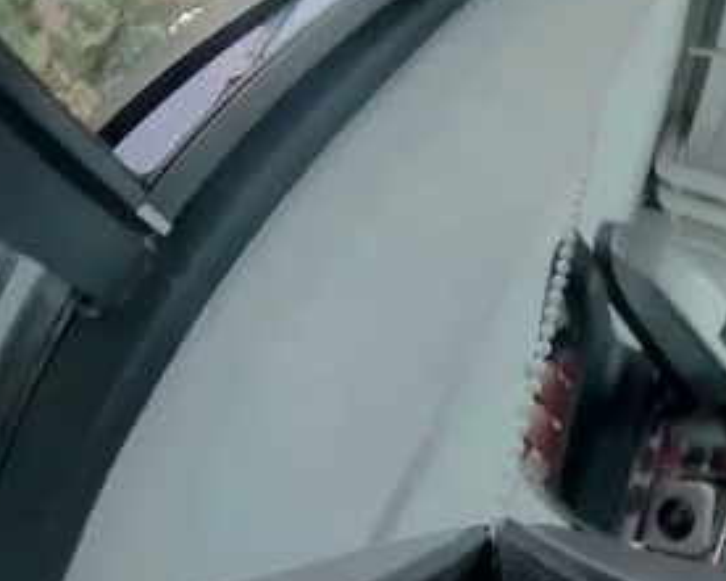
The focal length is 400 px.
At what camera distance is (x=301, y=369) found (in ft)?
0.91

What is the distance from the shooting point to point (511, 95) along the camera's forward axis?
332mm

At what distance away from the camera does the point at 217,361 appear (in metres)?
0.32

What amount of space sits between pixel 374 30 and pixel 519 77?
17.2cm

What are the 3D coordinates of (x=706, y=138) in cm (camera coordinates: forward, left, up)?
(126.3, -142.4, 73.2)

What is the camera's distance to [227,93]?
362mm

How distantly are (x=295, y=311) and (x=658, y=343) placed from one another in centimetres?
24.4

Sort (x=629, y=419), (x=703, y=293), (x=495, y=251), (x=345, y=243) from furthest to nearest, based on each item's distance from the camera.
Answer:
(x=345, y=243) > (x=495, y=251) > (x=629, y=419) > (x=703, y=293)

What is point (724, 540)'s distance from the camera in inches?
3.77

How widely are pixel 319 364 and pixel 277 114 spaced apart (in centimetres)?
24.5

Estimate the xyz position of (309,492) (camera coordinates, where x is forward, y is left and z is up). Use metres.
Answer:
(0.232, 0.038, -0.122)

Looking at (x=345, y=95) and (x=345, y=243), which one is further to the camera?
(x=345, y=95)

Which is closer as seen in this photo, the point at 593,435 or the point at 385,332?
the point at 593,435

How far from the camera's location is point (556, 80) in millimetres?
322

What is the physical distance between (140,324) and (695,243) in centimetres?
220.2

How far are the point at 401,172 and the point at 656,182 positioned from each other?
179.3 cm

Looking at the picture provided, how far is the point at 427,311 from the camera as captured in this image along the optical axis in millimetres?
257

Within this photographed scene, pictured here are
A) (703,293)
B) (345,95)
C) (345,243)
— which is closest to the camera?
(703,293)

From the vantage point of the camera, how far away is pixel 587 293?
0.13m

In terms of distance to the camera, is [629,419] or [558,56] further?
[558,56]

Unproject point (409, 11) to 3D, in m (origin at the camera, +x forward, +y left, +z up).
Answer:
(0.420, -0.035, 0.323)

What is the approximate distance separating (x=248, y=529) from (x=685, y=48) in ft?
6.11

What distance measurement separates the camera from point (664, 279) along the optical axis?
10.7cm
